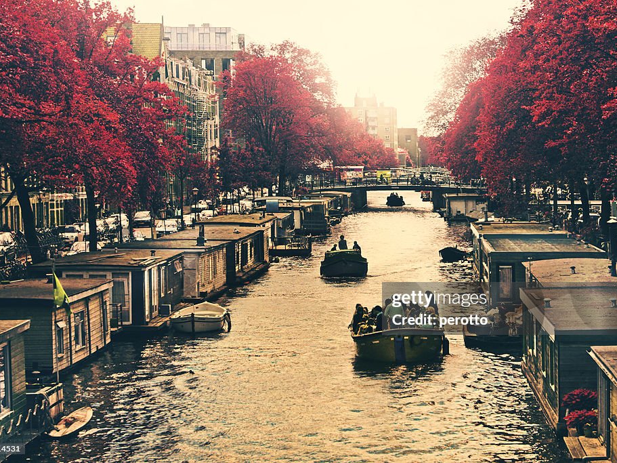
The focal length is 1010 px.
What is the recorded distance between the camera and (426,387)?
3707 centimetres

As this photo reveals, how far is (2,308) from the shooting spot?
123 feet

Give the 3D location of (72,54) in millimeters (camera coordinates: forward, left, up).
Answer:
(56388, 13083, 9813)

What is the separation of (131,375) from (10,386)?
992cm

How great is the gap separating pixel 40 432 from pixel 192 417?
5085 mm

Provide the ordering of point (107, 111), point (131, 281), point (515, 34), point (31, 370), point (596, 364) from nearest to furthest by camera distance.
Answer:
point (596, 364) < point (31, 370) < point (131, 281) < point (107, 111) < point (515, 34)

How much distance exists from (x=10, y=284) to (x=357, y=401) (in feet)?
51.6

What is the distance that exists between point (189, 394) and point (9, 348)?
852 cm

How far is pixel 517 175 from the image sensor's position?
71.8m

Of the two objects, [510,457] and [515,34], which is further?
[515,34]

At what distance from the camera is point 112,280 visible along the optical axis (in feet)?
148

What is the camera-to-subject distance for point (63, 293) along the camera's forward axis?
36050mm

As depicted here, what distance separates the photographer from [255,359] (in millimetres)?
41982

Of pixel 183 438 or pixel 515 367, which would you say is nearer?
pixel 183 438

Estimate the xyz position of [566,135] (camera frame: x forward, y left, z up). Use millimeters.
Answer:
(54547, -13895, 5142)

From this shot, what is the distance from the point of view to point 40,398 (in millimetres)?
30937

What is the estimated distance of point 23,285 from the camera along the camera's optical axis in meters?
41.3

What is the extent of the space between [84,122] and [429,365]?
25.1m

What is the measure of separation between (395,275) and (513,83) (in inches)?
607

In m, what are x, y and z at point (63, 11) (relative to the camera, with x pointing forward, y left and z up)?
(61.96, 14.95, 13.38)

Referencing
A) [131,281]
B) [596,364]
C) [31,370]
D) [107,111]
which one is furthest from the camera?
[107,111]

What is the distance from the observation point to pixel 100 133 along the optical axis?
55.8 metres

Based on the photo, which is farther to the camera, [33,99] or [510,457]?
[33,99]
